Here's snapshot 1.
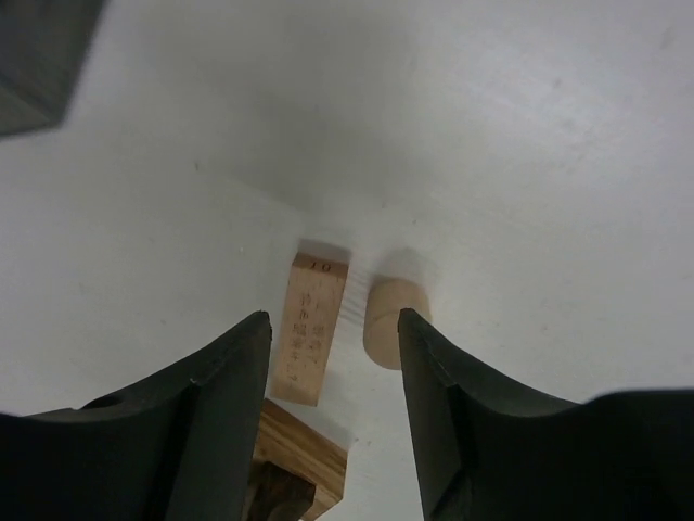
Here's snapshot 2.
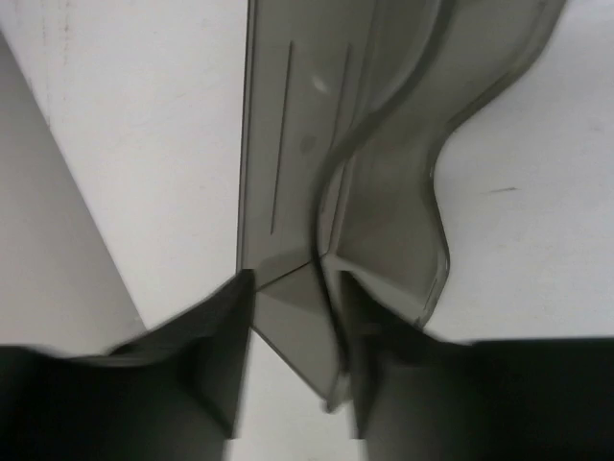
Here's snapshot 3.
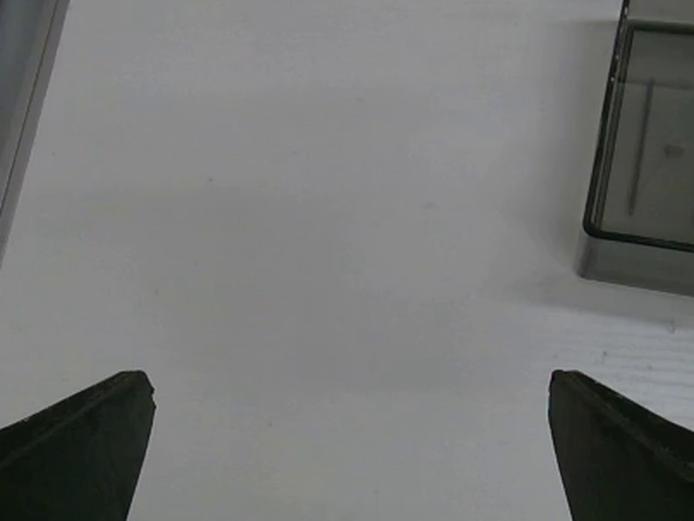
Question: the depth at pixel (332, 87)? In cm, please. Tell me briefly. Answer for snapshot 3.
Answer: About 39.2 centimeters.

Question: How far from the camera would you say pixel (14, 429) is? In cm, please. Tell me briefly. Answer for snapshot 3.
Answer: Somewhere near 10.8 centimeters.

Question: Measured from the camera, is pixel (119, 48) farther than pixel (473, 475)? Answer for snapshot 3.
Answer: yep

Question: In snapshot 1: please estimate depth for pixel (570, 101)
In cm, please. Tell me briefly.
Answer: Approximately 16.1 centimeters.

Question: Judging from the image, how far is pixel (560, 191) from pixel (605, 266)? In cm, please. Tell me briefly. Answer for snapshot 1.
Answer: Estimated: 4.1 centimeters.

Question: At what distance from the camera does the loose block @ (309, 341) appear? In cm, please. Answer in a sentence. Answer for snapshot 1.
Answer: The camera is 20.0 centimeters from the loose block @ (309, 341).

